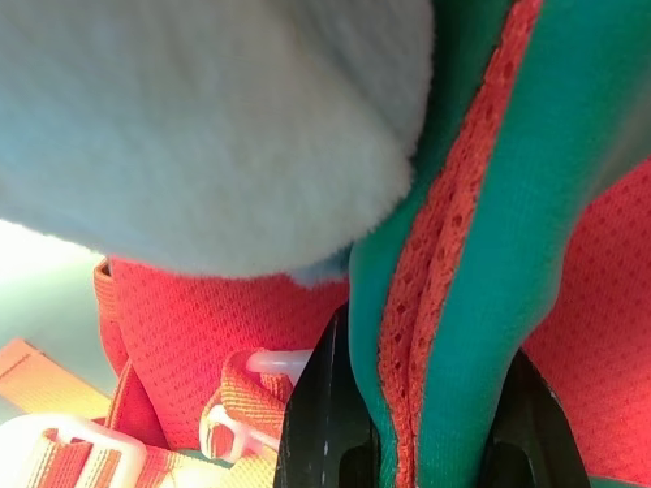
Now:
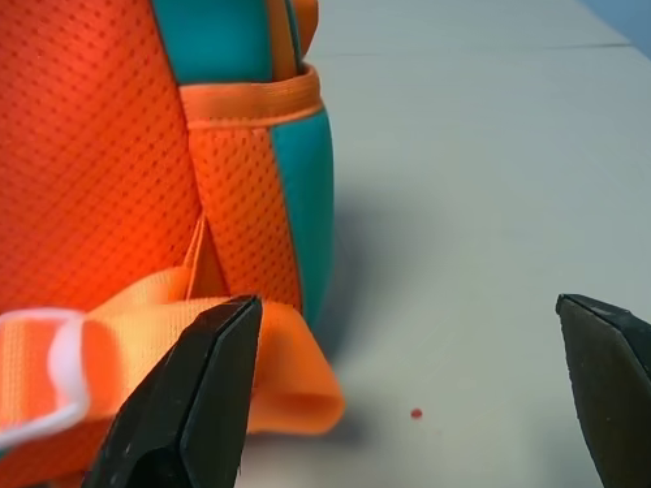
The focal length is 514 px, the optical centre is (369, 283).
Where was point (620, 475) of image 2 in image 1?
on the gripper
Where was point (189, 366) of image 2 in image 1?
on the gripper
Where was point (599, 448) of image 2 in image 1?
on the gripper
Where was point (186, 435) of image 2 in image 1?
on the gripper
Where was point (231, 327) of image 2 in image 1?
on the gripper
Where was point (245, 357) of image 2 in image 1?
on the gripper
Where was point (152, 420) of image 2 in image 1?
on the gripper
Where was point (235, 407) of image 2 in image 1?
on the gripper
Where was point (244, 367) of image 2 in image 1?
on the gripper
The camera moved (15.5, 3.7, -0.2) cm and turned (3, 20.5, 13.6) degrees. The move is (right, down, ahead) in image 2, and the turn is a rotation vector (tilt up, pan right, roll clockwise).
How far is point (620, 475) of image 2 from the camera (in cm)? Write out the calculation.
Match in image 1: it moves with the camera, so can't triangulate
Depth ≈ 9.4 cm
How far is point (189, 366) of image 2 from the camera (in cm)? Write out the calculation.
Match in image 1: it moves with the camera, so can't triangulate
Depth ≈ 9.0 cm
